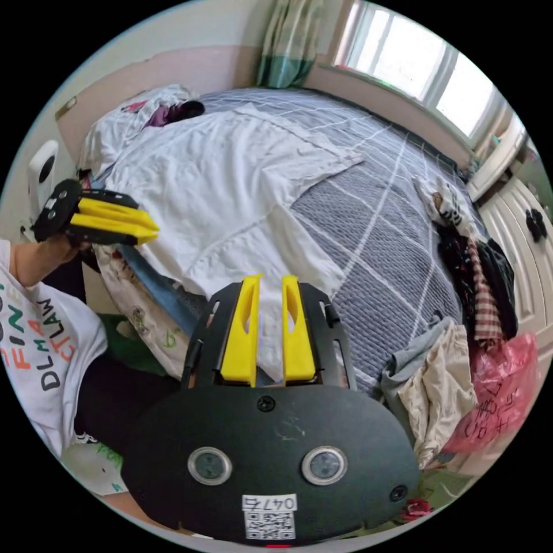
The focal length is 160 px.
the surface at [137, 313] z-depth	22.3 centimeters
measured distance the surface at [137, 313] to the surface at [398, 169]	96.4 centimeters
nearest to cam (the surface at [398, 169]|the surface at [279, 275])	The surface at [279, 275]
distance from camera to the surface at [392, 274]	28.7 centimeters
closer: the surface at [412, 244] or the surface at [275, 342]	The surface at [275, 342]
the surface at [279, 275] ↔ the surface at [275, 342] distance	10.1 centimeters
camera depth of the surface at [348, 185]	37.1 centimeters
